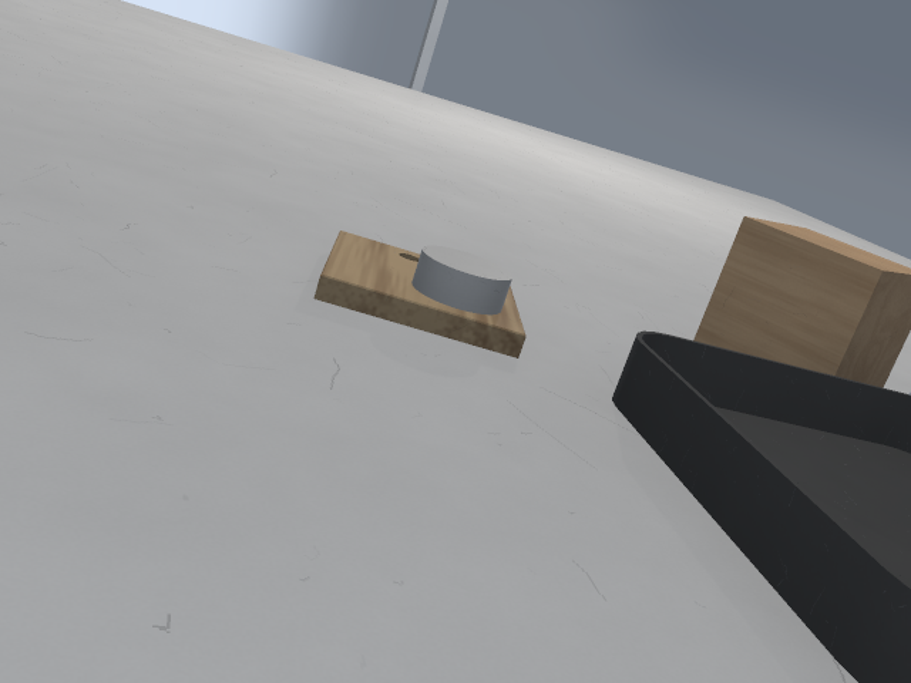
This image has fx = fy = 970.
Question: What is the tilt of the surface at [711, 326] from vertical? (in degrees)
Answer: 0

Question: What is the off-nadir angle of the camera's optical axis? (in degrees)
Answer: 73

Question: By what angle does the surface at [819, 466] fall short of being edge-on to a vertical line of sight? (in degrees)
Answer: 90

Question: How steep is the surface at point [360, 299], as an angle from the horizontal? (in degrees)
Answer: 90

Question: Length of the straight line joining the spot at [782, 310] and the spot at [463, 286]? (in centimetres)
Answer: 13.5

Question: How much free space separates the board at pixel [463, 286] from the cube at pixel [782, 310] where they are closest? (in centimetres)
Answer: 8.2

